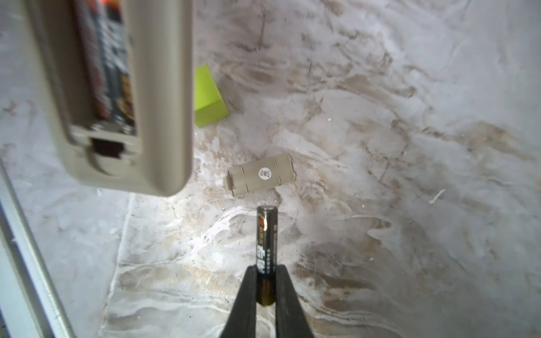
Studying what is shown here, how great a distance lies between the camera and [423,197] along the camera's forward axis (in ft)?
0.537

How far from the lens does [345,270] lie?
156mm

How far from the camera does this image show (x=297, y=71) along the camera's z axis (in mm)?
178

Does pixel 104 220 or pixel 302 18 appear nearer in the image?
pixel 104 220

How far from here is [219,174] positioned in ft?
0.545

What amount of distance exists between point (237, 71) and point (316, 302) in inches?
7.81

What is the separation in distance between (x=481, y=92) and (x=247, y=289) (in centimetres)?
25.5

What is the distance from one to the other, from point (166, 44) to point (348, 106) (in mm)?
159

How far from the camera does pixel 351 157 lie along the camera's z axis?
168 millimetres

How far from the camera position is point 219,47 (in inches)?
7.14

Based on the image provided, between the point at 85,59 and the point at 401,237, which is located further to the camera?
the point at 401,237

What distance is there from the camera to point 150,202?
0.535 feet

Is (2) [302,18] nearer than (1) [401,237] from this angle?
No

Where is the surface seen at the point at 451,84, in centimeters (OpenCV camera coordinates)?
(17.3, -7.2, 17.7)

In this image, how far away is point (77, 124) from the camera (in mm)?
64

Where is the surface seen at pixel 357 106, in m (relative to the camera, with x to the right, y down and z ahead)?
(0.084, -0.052, 0.174)

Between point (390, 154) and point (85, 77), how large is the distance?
0.201 m

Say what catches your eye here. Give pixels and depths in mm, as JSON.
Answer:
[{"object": "battery cover", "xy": [262, 175], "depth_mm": 164}, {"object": "green cube", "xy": [208, 93], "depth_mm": 144}, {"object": "remote control", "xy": [167, 87], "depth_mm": 59}]
